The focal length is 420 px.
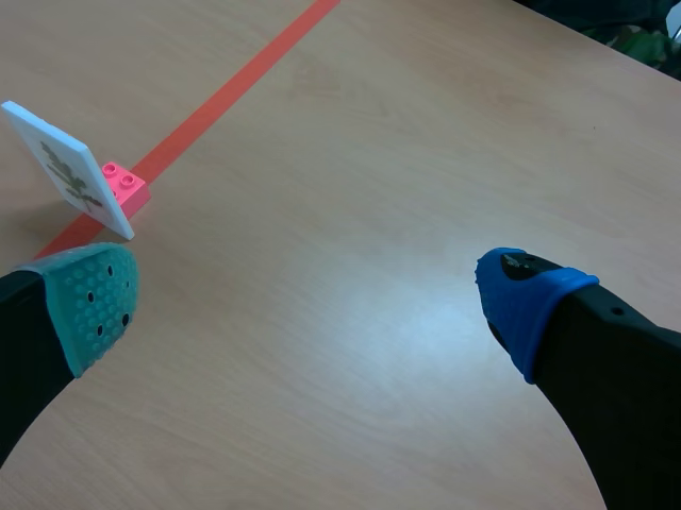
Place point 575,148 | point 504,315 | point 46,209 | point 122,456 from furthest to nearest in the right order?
1. point 575,148
2. point 46,209
3. point 122,456
4. point 504,315

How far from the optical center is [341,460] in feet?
0.836

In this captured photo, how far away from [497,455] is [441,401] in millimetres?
49

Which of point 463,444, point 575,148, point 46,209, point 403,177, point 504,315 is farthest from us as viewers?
point 575,148

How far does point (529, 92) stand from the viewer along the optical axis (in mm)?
452

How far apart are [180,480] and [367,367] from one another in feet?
0.429

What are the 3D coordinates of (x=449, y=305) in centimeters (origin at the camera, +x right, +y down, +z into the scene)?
(7.8, 4.0, 31.6)

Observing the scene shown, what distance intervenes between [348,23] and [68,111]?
0.291 metres

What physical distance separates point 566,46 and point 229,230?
0.471 meters

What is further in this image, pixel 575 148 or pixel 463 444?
pixel 575 148

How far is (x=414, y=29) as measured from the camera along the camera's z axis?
0.469m

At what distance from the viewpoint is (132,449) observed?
23.8cm

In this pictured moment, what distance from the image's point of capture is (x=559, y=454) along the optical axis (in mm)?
279

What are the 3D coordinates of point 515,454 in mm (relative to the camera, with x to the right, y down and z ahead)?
(112, 134, 274)

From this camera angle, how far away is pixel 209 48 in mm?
399

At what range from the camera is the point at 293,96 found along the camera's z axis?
0.389 metres

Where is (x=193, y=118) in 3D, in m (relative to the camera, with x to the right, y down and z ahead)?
(-0.133, -0.116, 0.356)

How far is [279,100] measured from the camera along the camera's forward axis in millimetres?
383

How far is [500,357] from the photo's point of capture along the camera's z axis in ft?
0.995

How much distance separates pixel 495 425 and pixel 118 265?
0.264 m

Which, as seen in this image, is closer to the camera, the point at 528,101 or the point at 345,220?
the point at 345,220

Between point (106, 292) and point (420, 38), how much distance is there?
464mm

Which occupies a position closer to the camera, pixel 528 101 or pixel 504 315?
pixel 504 315
